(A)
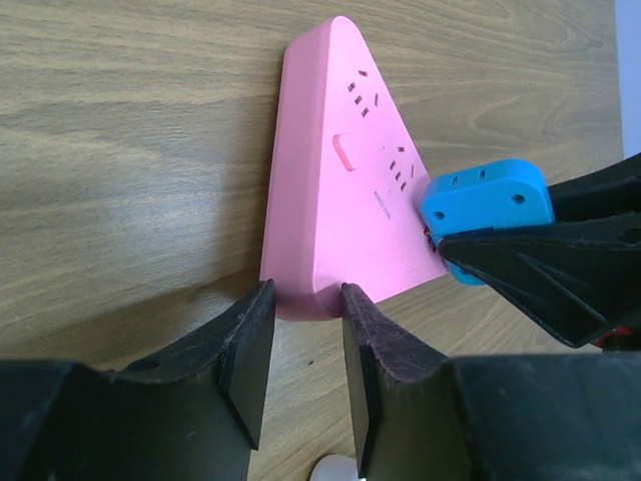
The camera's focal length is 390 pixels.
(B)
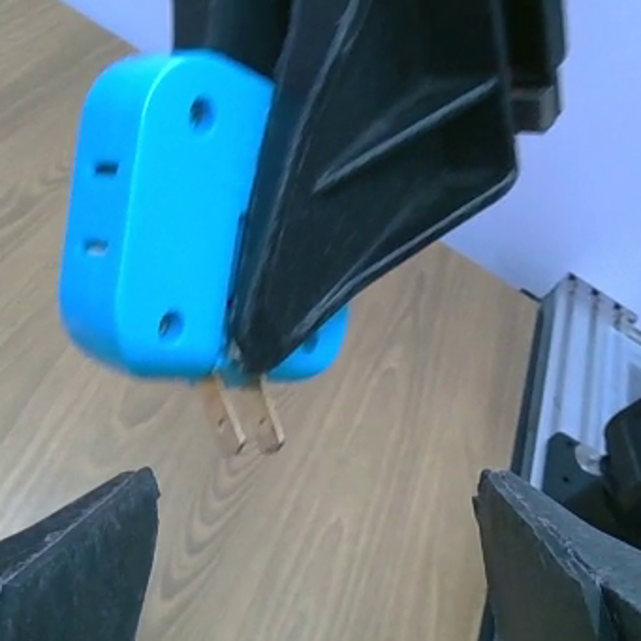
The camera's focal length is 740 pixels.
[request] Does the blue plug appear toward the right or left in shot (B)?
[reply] left
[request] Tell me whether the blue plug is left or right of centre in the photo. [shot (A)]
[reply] right
